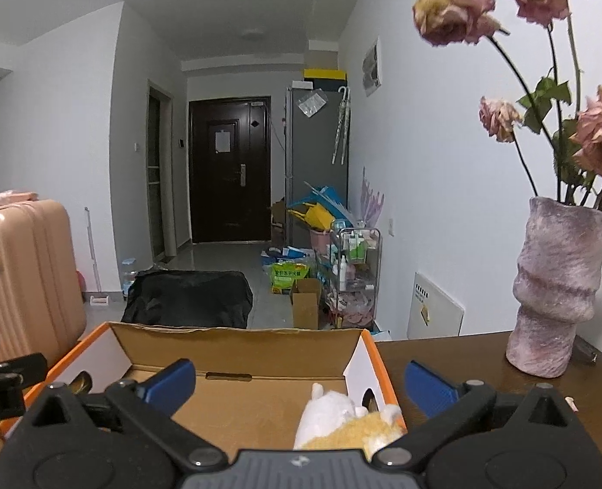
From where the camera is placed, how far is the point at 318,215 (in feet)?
8.234

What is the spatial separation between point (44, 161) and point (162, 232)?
1.821 metres

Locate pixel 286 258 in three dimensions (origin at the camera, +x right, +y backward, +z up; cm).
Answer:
(-13.1, -283.4, -12.5)

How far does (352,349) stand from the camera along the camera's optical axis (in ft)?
1.181

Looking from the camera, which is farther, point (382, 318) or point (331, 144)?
point (331, 144)

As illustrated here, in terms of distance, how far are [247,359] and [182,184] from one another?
4.248 meters

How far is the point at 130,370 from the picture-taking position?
14.38 inches

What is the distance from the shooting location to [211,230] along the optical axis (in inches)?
183.57

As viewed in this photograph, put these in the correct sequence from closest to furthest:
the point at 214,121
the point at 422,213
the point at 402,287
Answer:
the point at 422,213 < the point at 402,287 < the point at 214,121

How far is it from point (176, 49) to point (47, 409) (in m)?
4.443

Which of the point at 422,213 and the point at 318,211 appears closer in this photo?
the point at 422,213

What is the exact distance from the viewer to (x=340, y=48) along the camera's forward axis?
299.3cm

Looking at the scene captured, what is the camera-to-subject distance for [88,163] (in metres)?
2.205

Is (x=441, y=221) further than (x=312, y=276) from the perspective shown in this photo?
No

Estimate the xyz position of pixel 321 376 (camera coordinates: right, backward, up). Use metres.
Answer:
(0.025, -0.368, -0.159)

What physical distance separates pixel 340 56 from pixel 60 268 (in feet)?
11.331

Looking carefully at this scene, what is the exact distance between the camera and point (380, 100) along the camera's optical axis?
1844 mm

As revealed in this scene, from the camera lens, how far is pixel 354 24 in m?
2.300

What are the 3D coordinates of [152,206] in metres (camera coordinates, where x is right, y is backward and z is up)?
(-1.683, -3.391, 0.471)

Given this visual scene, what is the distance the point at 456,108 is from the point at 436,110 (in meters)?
0.168

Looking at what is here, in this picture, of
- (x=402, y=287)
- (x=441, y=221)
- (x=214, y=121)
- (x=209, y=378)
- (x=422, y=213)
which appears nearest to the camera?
(x=209, y=378)

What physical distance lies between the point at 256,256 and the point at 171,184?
4.599 feet

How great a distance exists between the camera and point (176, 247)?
152.24 inches
